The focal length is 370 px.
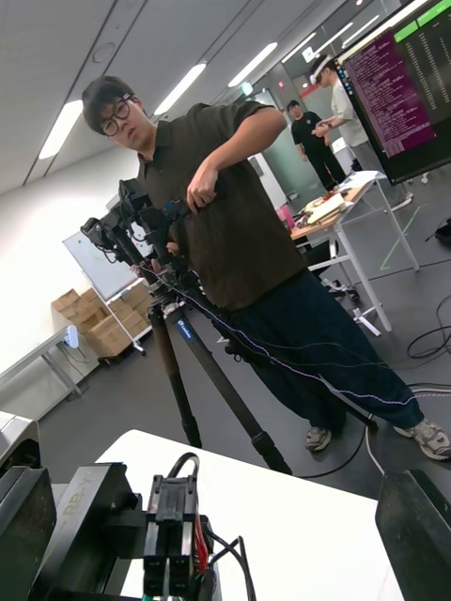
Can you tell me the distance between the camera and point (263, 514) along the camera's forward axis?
0.58 meters

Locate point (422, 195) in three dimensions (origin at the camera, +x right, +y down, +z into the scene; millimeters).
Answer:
(2088, -1095, 3786)

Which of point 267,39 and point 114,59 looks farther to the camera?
point 267,39

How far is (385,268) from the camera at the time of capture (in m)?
2.85

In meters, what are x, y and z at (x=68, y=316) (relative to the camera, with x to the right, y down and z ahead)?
(-2.025, 0.205, 4.905)

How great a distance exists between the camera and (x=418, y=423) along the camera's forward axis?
1.36 m

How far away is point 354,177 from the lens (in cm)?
264.9

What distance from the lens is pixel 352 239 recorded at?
3887 mm

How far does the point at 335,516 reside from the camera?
20.05 inches

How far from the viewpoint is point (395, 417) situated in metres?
1.35

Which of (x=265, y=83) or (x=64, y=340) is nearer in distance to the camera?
(x=64, y=340)

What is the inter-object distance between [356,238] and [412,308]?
1.85 m

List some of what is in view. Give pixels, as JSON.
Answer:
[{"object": "black plug", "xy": [173, 536]}]

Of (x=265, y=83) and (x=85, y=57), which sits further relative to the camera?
(x=265, y=83)

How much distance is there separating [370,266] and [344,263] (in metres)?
0.22

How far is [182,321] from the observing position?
1020 millimetres

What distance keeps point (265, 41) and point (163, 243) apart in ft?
17.77

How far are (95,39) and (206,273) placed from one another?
3.34 m
